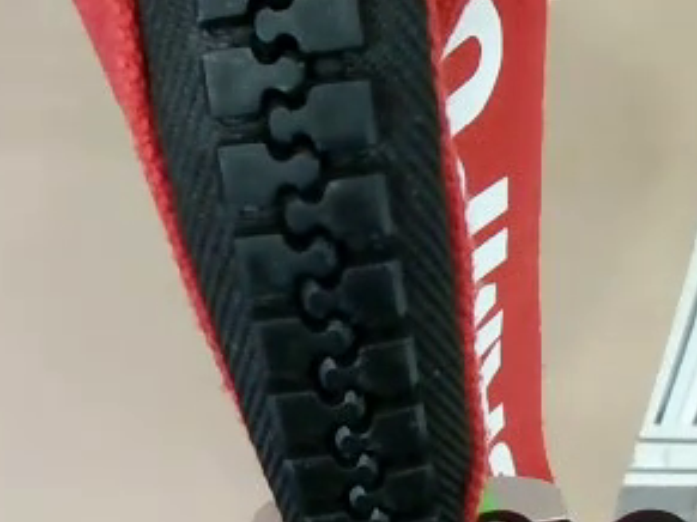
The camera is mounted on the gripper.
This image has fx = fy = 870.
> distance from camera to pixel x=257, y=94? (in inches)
roughly 2.6in
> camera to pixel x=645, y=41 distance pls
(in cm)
roughly 33.0cm
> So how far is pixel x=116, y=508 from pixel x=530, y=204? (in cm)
roughly 36.1cm
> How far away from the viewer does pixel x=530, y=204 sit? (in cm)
roughly 16.8cm
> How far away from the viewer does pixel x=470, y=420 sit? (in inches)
roughly 3.2in
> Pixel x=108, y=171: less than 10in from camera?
no
